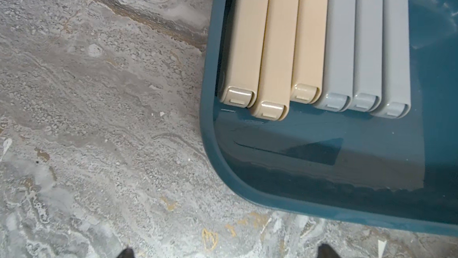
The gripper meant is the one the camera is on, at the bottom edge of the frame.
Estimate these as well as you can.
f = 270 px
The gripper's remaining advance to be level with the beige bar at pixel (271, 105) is 119 mm.
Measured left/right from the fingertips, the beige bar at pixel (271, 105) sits 33 mm right.
